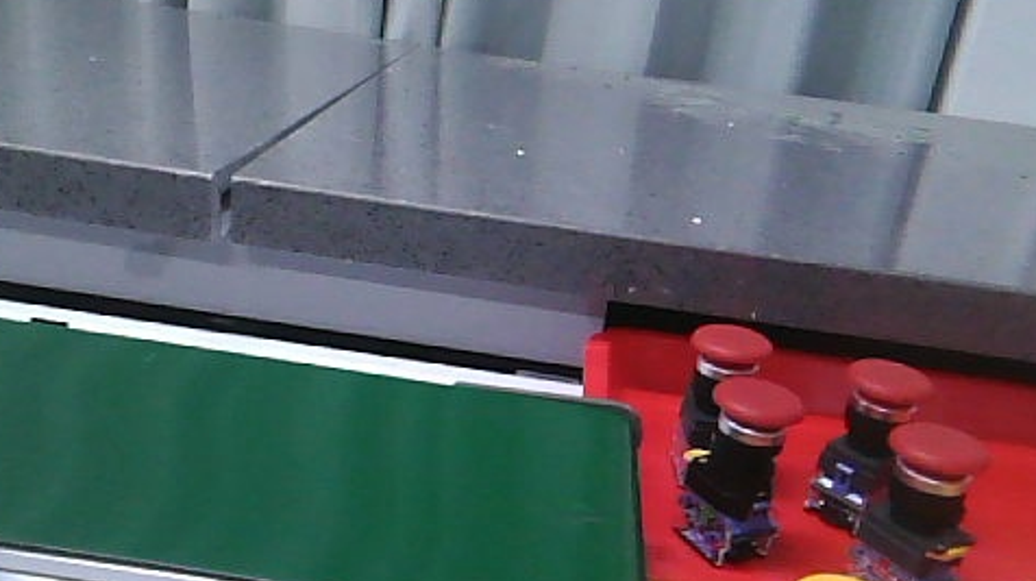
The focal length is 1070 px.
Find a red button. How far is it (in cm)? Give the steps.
Pixel: (758, 403)
Edge pixels: (717, 403), (802, 403)
Apparent span = 802 − 717 = 85 px
True span ≈ 3.6 cm
Depth = focal length × true span ÷ apparent span = 1070 × 3.6 ÷ 85 = 45.3 cm
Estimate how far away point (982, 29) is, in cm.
112.4
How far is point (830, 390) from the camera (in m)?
0.608
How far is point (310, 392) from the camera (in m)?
0.426
